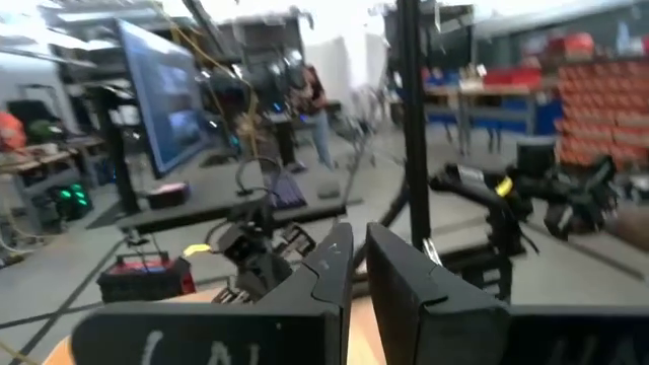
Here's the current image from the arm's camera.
What depth does the camera see the spot at pixel x=18, y=188 at?
11.6 feet.
Which one is closer up, the spot at pixel x=530, y=297 or the spot at pixel x=129, y=198?
The spot at pixel x=129, y=198.
The spot at pixel x=286, y=206 and the spot at pixel x=598, y=108: which one is nearer to the camera?
The spot at pixel x=286, y=206.
How far would I have to move to get from the spot at pixel x=286, y=206 to the spot at pixel x=77, y=270 in a straight line?
9.1 feet.
Using depth, how far is the spot at pixel x=598, y=108 from the spot at pixel x=129, y=198?
9.6 feet.
What is the direct line distance between the spot at pixel x=18, y=188 and the spot at pixel x=383, y=170?
13.3 feet.
